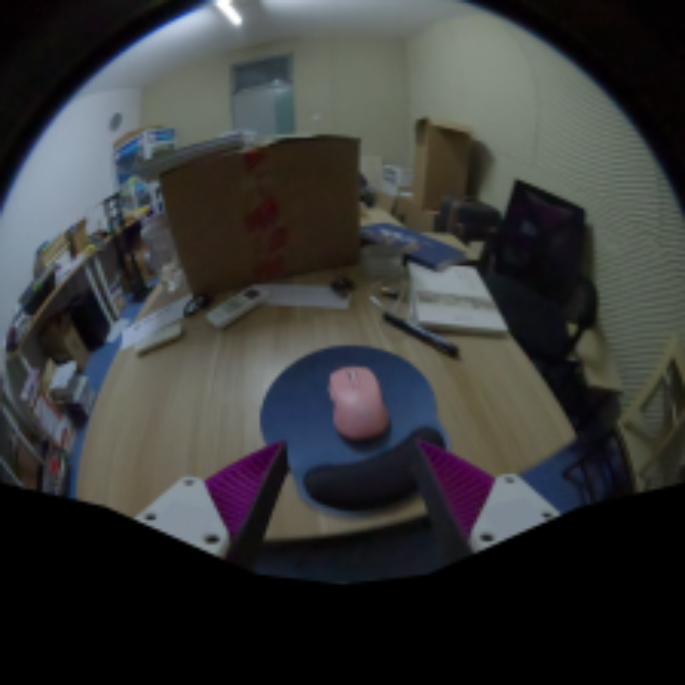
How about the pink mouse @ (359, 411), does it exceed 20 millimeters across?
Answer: yep
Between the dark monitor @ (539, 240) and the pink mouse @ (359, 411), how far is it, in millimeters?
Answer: 1333 millimeters
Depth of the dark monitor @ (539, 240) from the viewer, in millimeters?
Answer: 991 millimeters
